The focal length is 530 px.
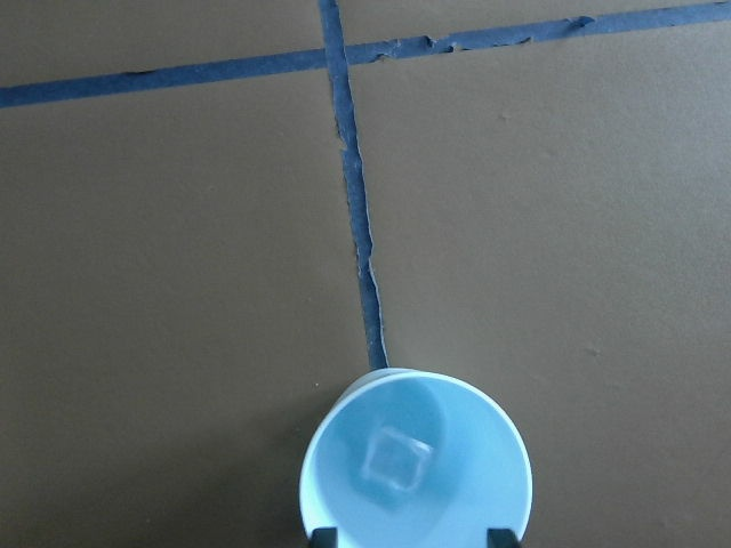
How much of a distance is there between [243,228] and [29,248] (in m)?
0.10

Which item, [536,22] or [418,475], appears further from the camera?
[536,22]

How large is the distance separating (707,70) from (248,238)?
0.25 m

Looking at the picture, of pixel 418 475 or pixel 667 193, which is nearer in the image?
pixel 418 475

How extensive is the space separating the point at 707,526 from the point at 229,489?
0.778 ft

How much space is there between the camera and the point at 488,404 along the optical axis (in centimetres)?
18.2

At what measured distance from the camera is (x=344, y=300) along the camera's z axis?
0.846ft

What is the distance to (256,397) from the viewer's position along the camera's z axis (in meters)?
0.25

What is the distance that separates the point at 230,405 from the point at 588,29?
260mm

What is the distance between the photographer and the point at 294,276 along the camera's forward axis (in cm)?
25.7

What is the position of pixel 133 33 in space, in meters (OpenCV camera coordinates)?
(-0.114, -0.117, 0.257)

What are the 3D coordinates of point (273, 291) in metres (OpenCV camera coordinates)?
(-0.045, 0.009, 0.256)

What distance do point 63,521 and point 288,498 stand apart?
0.11 metres

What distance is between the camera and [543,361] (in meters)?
0.26

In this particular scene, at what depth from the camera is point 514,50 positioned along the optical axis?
10.48 inches

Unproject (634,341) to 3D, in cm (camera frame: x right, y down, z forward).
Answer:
(13.4, 3.5, 26.4)

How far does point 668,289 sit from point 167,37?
27.9 cm

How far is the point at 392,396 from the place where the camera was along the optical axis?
9.83 inches

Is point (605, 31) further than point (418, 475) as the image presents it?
Yes

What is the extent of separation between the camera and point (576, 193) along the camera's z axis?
26.5 cm

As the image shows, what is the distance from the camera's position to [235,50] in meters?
0.26
